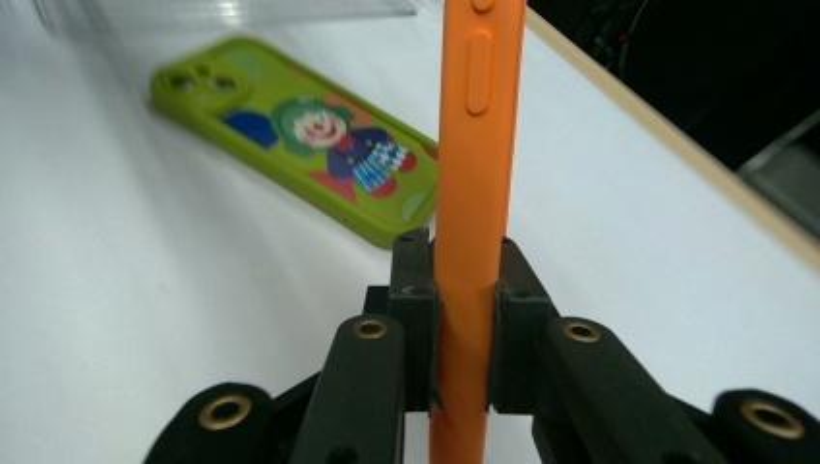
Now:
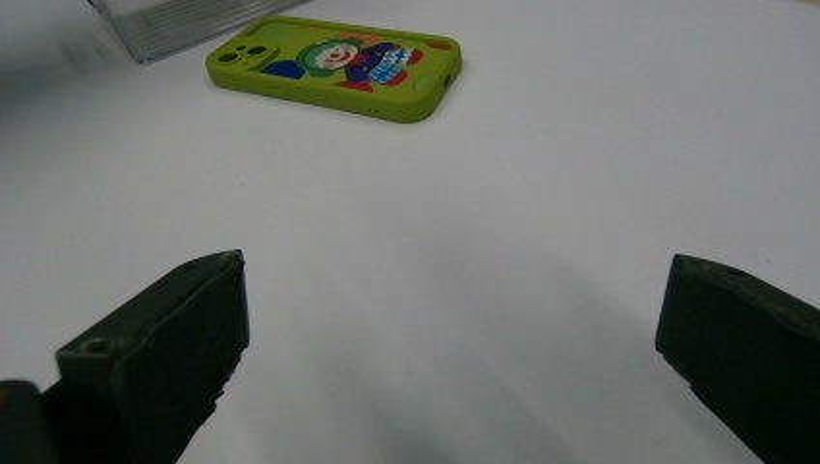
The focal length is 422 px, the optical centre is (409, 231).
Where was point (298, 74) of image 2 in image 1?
[269, 139]
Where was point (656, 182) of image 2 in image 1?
hidden
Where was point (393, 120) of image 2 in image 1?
[368, 240]
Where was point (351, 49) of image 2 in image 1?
[338, 124]
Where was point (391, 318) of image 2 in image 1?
out of view
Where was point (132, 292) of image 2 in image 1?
out of view
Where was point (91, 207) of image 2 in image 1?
out of view
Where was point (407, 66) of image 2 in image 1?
[398, 174]
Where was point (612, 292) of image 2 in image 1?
out of view
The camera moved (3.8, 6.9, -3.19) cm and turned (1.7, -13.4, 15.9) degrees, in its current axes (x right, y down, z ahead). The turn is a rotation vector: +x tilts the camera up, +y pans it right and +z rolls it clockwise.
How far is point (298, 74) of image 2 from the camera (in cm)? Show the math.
In image 1: (269, 139)
Lens distortion: small
Without the rotation = (269, 139) rotated by (-1.7, 13.4, -15.9) degrees = (355, 183)
Parallax in y = 183 − 74 = 109 px
Pixels from centre = 183 − 231 = -48 px
Depth = (focal length × move down − pixels from centre × move ahead) ÷ parallax = (422 × 6.9 − (-48) × (-3.19)) ÷ 109 = (2911.8 − 153.12) ÷ 109 = 2758.68 ÷ 109 = 25.3 cm
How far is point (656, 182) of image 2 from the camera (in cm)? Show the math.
In image 1: hidden, so can't triangulate
Estimated depth ≈ 18.7 cm
